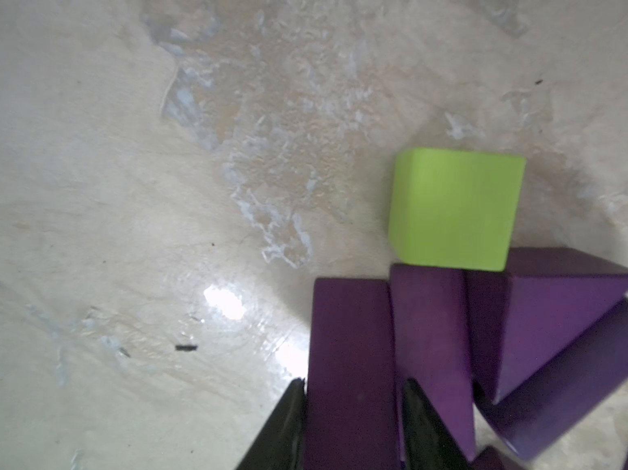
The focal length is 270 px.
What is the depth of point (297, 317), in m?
0.112
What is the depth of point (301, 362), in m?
0.116
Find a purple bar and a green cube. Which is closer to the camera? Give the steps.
Purple bar: pixel (351, 337), depth ≈ 9.4 cm
Green cube: pixel (454, 209), depth ≈ 7.3 cm
Depths: 7.3 < 9.4
Closer: green cube
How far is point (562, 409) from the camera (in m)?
0.088
